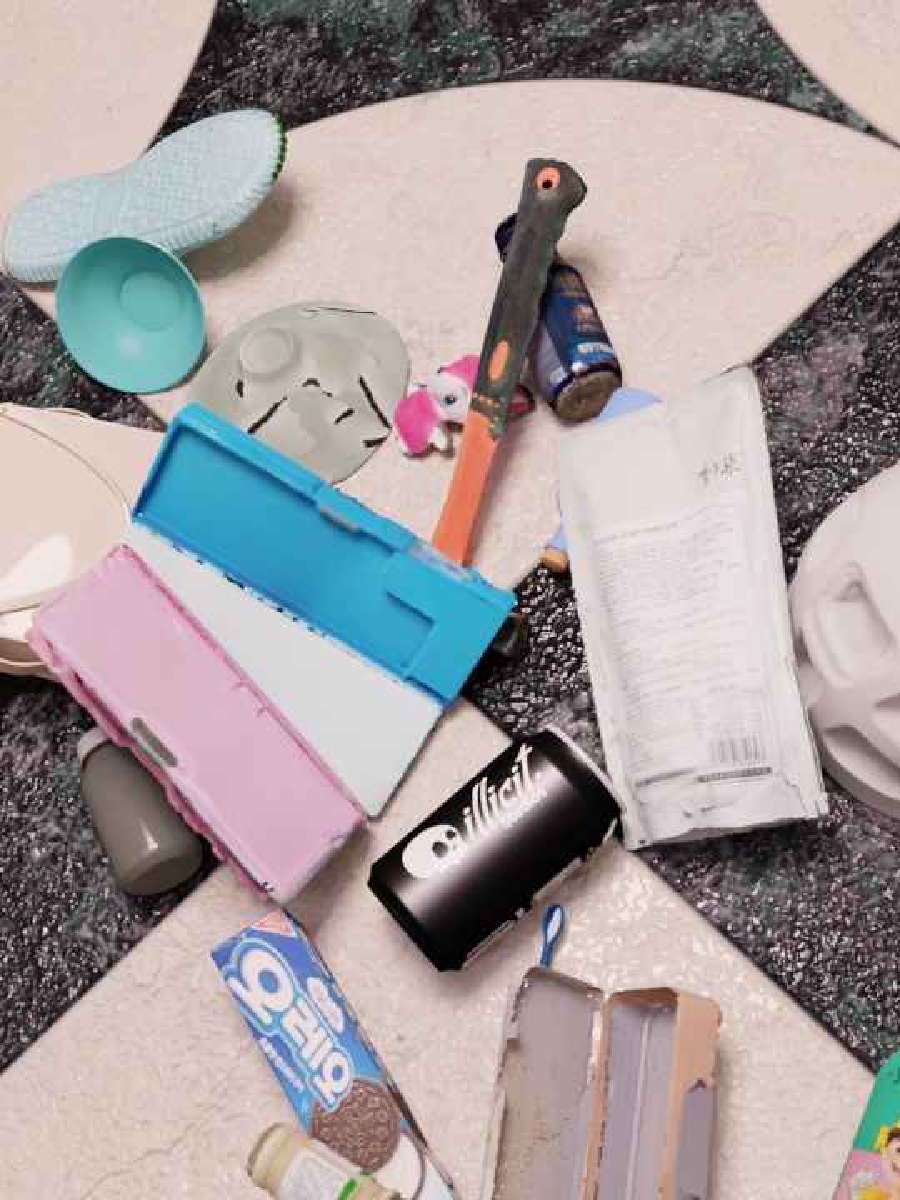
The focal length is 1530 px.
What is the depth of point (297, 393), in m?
1.076
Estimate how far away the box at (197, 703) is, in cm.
92.8
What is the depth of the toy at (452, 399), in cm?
107.3
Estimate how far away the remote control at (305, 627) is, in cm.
104.9
